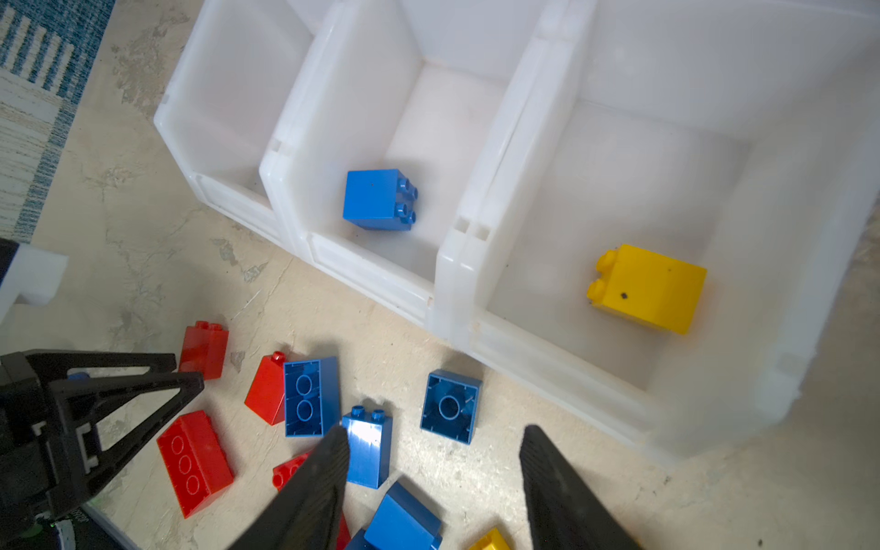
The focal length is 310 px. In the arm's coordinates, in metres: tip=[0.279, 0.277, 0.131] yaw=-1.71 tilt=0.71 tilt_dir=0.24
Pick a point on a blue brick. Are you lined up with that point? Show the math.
Blue brick: pixel (453, 390)
Where the gripper would land, going straight down: (483, 390)
Gap right in the picture ≈ -0.019 m
Gap up in the picture ≈ -0.001 m
Picture right, in the arm's axes = (cos(yaw), sin(yaw)) = (cos(-1.71), sin(-1.71)) = (-0.139, -0.990)
Picture up, in the arm's axes = (-sin(yaw), cos(yaw)) = (0.990, -0.139)
Move = gap right * picture right + gap up * picture up = -0.019 * (-0.139, -0.990) + (-0.001) * (0.990, -0.139) = (0.002, 0.019) m
Goal = tip + move = (0.279, 0.277) + (0.002, 0.019) = (0.281, 0.296) m
Distance to move = sqrt(0.002^2 + 0.019^2) = 0.019 m
Lined up (within 0.02 m)? 0.019 < 0.02, so yes
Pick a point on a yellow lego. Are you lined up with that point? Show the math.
Yellow lego: pixel (649, 287)
Where the gripper would land, going straight down: (483, 390)
Gap right in the picture ≈ 0.089 m
Gap up in the picture ≈ 0.053 m
Picture right, in the arm's axes = (cos(yaw), sin(yaw)) = (cos(-1.71), sin(-1.71)) = (-0.139, -0.990)
Picture up, in the arm's axes = (-sin(yaw), cos(yaw)) = (0.990, -0.139)
Move = gap right * picture right + gap up * picture up = 0.089 * (-0.139, -0.990) + 0.053 * (0.990, -0.139) = (0.040, -0.095) m
Goal = tip + move = (0.279, 0.277) + (0.040, -0.095) = (0.319, 0.182) m
Distance to move = sqrt(0.040^2 + (-0.095)^2) = 0.103 m
Lined up (within 0.02 m)? 0.103 >= 0.02, so no
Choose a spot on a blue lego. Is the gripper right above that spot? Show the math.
Blue lego: pixel (380, 191)
Where the gripper would land, going straight down: (483, 390)
Gap right in the picture ≈ -0.059 m
Gap up in the picture ≈ 0.119 m
Picture right, in the arm's axes = (cos(yaw), sin(yaw)) = (cos(-1.71), sin(-1.71)) = (-0.139, -0.990)
Picture up, in the arm's axes = (-sin(yaw), cos(yaw)) = (0.990, -0.139)
Move = gap right * picture right + gap up * picture up = -0.059 * (-0.139, -0.990) + 0.119 * (0.990, -0.139) = (0.126, 0.042) m
Goal = tip + move = (0.279, 0.277) + (0.126, 0.042) = (0.405, 0.319) m
Distance to move = sqrt(0.126^2 + 0.042^2) = 0.133 m
Lined up (within 0.02 m)? 0.133 >= 0.02, so no
